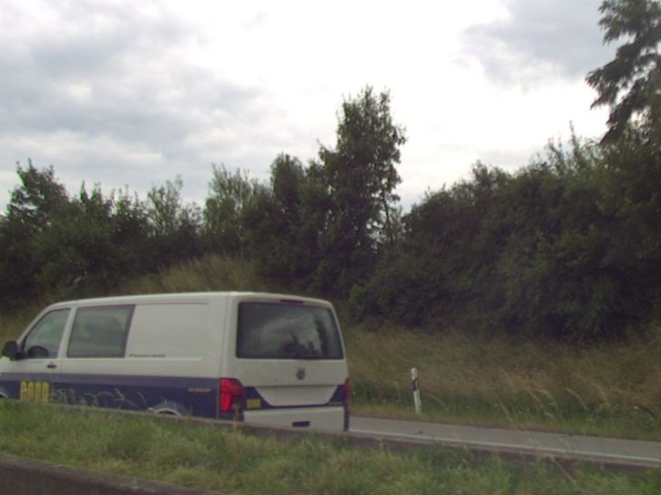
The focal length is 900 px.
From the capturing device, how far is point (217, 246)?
4211cm

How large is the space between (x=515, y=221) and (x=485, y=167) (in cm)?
414

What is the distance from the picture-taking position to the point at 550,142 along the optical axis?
26496 millimetres

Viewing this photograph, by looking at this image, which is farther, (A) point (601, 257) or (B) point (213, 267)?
(B) point (213, 267)

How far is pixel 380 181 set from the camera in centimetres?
2936

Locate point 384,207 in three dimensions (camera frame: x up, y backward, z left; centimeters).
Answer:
(130, -3072, -188)

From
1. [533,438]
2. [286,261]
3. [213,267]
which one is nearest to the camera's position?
[533,438]

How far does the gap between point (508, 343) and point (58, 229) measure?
36.9m

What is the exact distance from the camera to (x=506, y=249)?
25293 mm

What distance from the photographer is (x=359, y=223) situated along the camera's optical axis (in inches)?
1156

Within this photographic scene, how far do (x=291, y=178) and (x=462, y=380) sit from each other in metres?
27.0

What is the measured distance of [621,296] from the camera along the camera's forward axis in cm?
2224

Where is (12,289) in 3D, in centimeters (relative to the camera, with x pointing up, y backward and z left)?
(-209, -4558, 1601)

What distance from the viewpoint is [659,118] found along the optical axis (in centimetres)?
2113

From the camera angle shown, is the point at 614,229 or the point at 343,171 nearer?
the point at 614,229

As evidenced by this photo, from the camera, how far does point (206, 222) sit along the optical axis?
46356 millimetres

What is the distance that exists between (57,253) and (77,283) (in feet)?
6.90

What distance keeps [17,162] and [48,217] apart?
306 centimetres

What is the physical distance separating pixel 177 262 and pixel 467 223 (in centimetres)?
1924

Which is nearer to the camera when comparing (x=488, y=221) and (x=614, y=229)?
(x=614, y=229)

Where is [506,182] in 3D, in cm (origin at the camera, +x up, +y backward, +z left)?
(186, -2673, -527)

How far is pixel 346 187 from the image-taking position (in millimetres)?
28487

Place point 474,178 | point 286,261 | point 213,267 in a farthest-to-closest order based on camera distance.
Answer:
point 213,267 > point 286,261 > point 474,178
